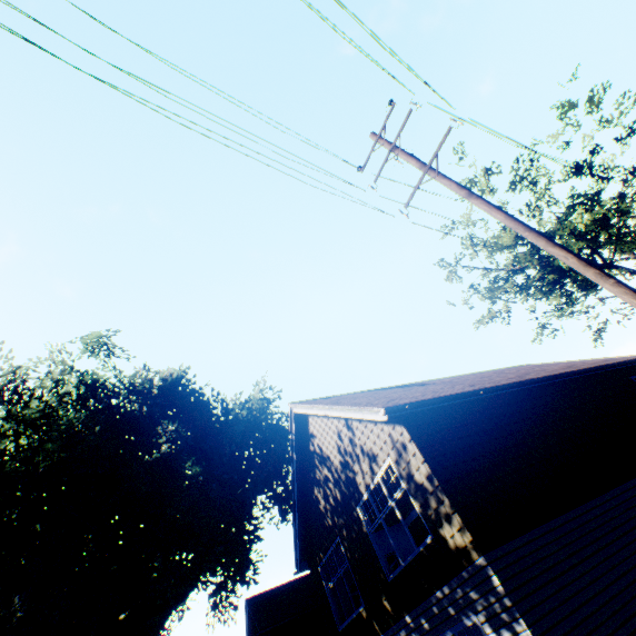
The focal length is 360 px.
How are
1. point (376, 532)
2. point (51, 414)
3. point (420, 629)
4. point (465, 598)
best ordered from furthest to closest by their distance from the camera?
point (51, 414), point (376, 532), point (420, 629), point (465, 598)

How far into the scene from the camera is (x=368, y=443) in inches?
413

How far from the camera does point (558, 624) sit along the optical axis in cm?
629

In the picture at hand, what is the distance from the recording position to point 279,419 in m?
29.2

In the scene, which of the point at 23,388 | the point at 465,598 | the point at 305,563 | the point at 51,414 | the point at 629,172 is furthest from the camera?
the point at 51,414

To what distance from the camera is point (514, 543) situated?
727cm

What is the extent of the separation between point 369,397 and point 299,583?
64.8 feet

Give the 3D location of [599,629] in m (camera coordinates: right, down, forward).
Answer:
(5.12, 5.66, 6.37)

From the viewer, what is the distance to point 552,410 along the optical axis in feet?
35.6

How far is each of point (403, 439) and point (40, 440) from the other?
25817 millimetres

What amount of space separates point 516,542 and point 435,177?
26.6 feet

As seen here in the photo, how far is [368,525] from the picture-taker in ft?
35.7

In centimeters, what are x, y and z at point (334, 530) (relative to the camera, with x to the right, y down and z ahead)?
(61, 760, 1284)

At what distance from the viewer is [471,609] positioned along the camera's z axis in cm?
724

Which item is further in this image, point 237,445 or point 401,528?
point 237,445

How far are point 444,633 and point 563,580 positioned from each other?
2.94 m

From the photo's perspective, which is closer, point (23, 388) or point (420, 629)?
point (420, 629)

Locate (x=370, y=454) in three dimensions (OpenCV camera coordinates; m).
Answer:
(1.57, 3.98, 10.41)

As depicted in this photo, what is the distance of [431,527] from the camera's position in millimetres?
8199

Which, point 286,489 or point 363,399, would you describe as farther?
point 286,489

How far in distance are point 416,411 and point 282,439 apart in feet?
76.7

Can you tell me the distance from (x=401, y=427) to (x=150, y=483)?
22804 mm

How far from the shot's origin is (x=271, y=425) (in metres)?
31.6
